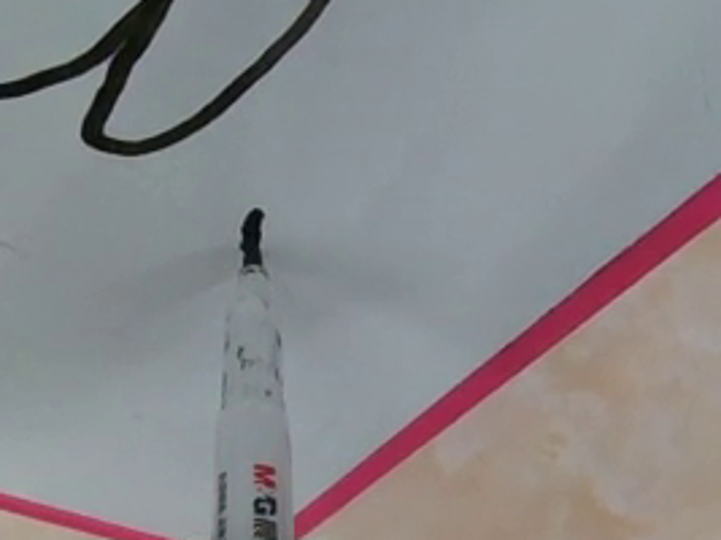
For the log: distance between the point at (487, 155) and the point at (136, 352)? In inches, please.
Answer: Around 3.0 inches
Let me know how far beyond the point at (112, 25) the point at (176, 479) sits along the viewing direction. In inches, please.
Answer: Around 3.6 inches
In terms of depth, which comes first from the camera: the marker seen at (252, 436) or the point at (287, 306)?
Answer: The marker seen at (252, 436)
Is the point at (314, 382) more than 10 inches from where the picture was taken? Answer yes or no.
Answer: No
